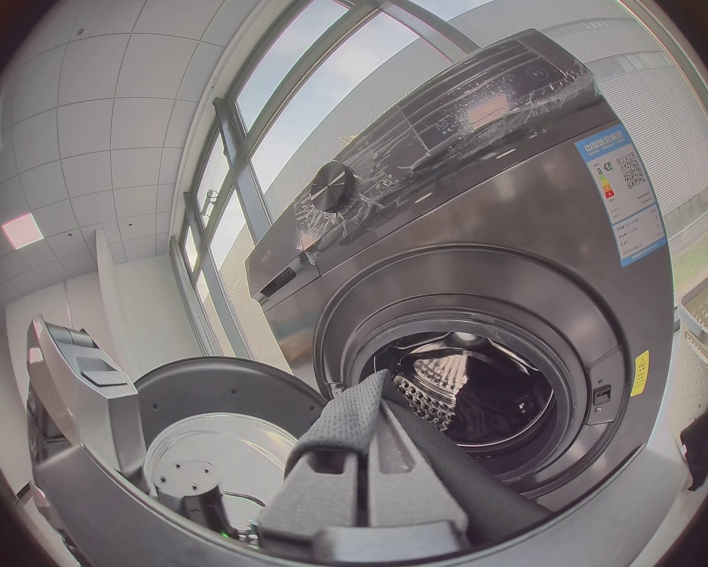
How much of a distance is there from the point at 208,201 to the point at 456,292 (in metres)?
2.52

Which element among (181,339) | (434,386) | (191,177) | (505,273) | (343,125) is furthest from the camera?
(181,339)

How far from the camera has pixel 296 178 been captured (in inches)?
46.33

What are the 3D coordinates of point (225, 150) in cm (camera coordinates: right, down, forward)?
(-107.6, -111.2, 134.5)

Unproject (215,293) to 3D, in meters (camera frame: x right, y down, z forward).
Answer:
(-1.683, 0.112, 2.177)

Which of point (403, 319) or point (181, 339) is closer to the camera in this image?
point (403, 319)

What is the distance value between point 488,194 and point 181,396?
44.2cm

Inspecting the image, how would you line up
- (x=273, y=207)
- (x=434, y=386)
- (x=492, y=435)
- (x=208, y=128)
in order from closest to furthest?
(x=492, y=435), (x=434, y=386), (x=273, y=207), (x=208, y=128)

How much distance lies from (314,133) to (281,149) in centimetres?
31.6

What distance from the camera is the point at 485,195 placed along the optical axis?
0.14m

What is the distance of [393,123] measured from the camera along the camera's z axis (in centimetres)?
17.2

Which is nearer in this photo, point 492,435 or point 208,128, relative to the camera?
point 492,435

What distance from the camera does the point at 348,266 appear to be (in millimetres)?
243

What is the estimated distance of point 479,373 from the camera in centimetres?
42.9

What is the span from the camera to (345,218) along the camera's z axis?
22.0cm

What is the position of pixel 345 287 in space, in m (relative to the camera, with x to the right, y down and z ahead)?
(-0.011, 0.005, 0.257)

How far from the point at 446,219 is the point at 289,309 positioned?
0.910 feet

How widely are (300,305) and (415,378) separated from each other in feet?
1.44

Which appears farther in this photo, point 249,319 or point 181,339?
point 181,339

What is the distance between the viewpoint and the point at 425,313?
0.686 ft

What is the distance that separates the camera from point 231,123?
1.40 metres

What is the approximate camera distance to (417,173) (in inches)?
6.50

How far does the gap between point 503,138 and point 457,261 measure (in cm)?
11.6
